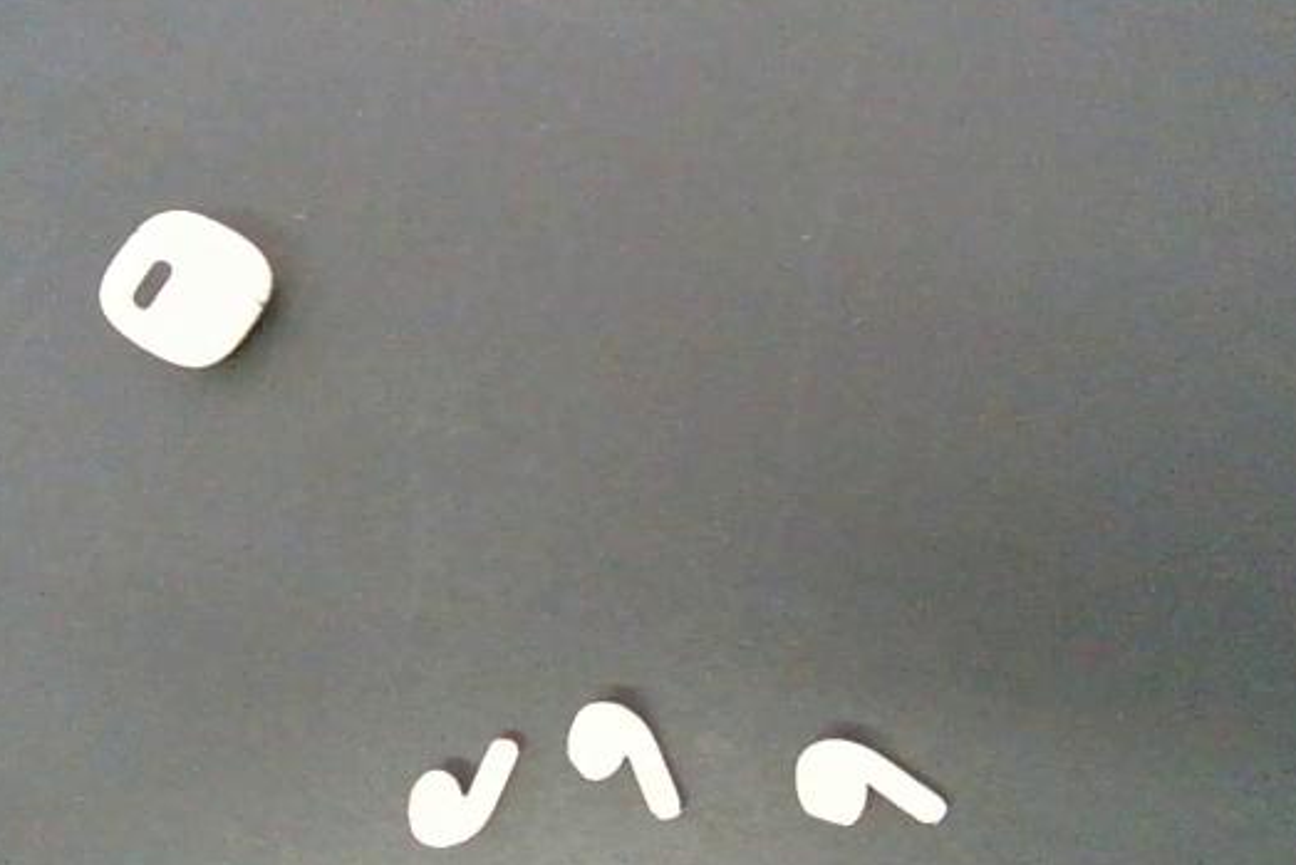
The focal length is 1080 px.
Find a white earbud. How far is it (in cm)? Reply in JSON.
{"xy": [610, 734], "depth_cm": 26.3}
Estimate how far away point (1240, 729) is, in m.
0.23
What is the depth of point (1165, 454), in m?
0.25
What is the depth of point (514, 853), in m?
0.26
